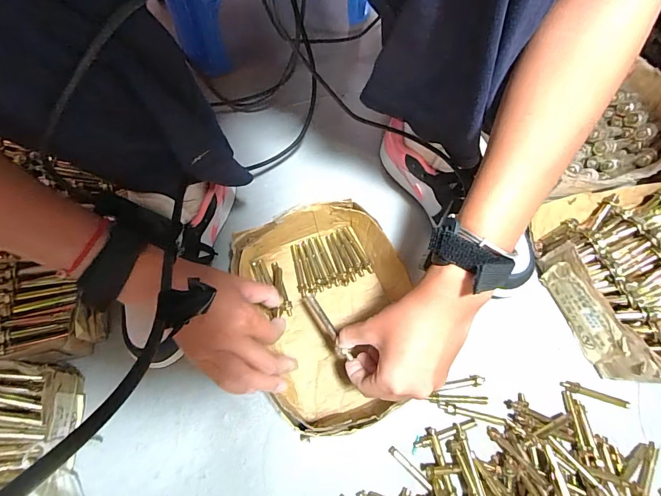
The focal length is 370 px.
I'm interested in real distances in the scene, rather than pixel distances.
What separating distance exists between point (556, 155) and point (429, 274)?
4.56 inches

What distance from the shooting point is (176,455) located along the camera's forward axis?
0.391 meters

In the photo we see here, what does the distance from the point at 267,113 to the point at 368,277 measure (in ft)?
0.924

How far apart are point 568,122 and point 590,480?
331mm

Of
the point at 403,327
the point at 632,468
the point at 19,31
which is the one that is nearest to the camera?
the point at 19,31

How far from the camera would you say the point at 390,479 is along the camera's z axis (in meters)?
0.377

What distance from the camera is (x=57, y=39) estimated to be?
0.184 m

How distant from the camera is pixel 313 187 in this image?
20.38 inches

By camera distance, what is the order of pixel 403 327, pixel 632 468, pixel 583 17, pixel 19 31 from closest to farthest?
1. pixel 19 31
2. pixel 583 17
3. pixel 403 327
4. pixel 632 468

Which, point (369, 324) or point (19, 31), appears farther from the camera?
point (369, 324)

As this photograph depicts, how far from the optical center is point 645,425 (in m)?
0.397

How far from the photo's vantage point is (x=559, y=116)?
237 millimetres

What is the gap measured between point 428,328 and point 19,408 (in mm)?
411

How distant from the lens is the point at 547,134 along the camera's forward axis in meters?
0.241

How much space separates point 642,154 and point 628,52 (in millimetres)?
333

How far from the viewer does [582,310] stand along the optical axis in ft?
1.320

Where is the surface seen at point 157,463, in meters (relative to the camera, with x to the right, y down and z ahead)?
(-0.183, 0.227, 0.389)

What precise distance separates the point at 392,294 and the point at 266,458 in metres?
0.218

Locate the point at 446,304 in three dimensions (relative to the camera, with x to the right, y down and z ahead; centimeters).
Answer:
(8.7, 4.2, 27.8)

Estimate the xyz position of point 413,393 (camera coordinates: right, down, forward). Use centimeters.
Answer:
(6.3, 11.2, 28.6)

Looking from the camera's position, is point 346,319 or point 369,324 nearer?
point 369,324

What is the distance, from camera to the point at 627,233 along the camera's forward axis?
435 mm

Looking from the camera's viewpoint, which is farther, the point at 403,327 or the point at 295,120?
the point at 295,120
